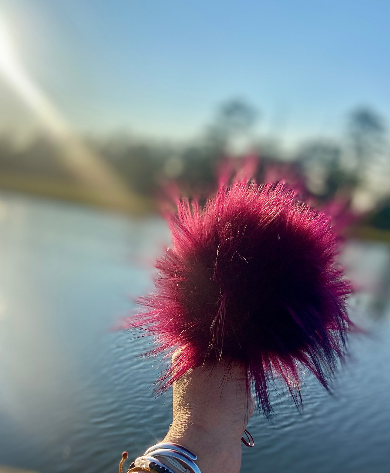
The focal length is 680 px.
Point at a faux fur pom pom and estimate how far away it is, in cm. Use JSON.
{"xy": [250, 289], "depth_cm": 43.2}
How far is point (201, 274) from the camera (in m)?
0.448
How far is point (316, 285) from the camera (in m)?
0.438
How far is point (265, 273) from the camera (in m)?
0.431
